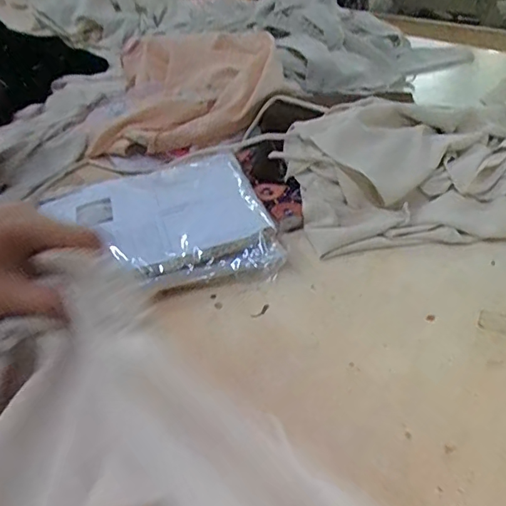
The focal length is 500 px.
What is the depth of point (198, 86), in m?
0.77
